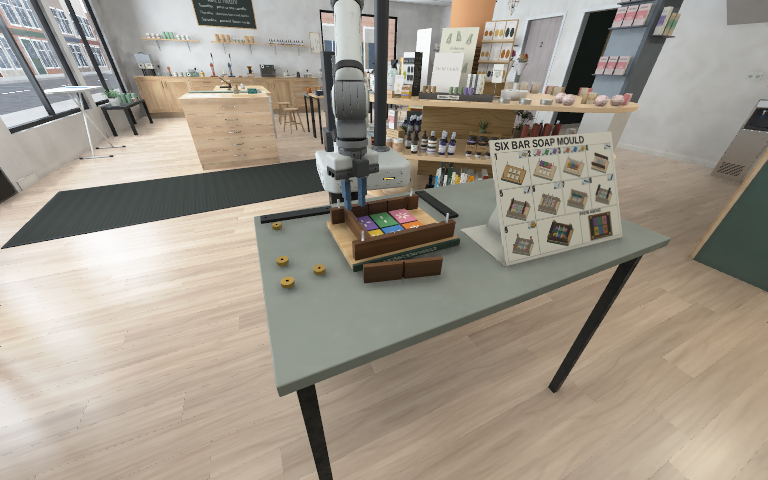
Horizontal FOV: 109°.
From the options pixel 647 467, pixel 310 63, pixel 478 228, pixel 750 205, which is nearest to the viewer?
pixel 478 228

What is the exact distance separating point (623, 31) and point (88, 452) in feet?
16.856

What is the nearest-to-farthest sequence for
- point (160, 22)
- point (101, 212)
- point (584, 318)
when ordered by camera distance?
point (584, 318), point (101, 212), point (160, 22)

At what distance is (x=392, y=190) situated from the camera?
1993 mm

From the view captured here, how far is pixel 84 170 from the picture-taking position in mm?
3612

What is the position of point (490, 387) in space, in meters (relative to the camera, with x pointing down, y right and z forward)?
(0.669, 0.483, 1.266)

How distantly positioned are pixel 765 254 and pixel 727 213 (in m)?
0.323

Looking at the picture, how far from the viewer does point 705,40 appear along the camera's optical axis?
4097mm

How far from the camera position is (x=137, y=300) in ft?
5.507

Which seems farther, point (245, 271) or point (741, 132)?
point (741, 132)

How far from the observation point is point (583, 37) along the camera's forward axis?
585.5 centimetres

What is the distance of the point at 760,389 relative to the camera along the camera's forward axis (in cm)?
128.5

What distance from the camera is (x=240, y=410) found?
3.806 feet

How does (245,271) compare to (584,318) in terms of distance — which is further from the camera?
(245,271)

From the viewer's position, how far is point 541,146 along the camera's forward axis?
2.309 ft

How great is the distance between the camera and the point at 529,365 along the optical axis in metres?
1.364

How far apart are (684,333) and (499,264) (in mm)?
1700

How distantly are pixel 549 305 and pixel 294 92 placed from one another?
8.348m

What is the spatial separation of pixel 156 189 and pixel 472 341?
359.3 centimetres

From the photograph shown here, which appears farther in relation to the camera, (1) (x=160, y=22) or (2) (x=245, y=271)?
(1) (x=160, y=22)

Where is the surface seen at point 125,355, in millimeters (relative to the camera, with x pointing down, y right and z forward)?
(565, -1265, 1365)

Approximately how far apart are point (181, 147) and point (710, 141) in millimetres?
8384

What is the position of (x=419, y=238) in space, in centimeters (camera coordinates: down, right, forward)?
(-0.4, 8.9, 70.1)
